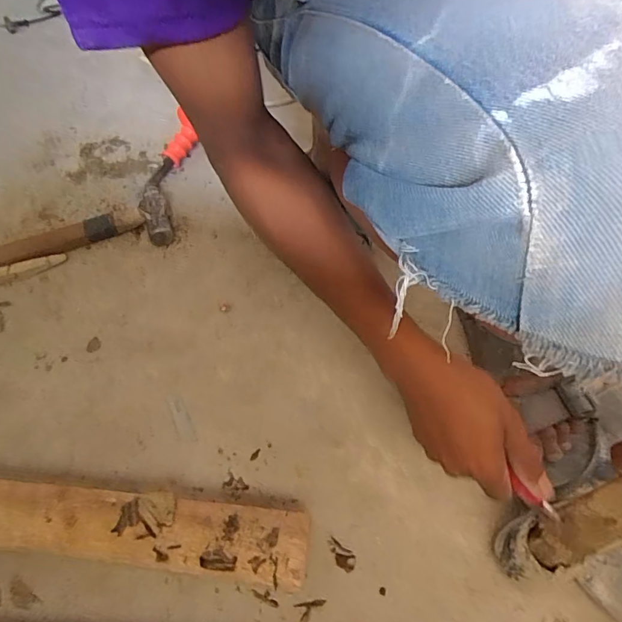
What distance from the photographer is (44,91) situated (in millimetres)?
836

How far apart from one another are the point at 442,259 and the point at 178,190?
1.954 feet

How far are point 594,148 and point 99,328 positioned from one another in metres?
0.555

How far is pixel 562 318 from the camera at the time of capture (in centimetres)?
16.0

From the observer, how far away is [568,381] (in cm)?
45.5

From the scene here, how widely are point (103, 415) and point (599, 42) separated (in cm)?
52.3

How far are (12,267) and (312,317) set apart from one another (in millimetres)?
426

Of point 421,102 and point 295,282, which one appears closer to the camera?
point 421,102

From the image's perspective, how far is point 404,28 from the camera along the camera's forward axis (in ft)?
0.628

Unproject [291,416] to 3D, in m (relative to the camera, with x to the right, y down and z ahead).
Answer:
(-0.023, 0.118, 0.493)

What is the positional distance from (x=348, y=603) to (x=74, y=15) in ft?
1.601

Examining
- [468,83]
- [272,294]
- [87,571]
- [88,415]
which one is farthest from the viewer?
[272,294]

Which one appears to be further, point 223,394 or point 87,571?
point 223,394

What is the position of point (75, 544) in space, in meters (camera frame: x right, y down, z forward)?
(-0.214, 0.212, 0.391)

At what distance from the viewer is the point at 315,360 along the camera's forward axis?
1.727ft

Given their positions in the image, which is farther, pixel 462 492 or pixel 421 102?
pixel 462 492

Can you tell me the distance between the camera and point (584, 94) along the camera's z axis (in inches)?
5.50

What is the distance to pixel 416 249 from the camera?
201 millimetres

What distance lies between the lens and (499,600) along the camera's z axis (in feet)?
1.322

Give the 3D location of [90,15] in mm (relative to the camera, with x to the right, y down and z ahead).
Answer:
(-127, -169, 238)

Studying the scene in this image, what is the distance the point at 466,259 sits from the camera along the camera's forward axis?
17.8 centimetres

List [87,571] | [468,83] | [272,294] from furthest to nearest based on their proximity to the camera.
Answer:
1. [272,294]
2. [87,571]
3. [468,83]

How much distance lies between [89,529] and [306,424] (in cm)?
23.1
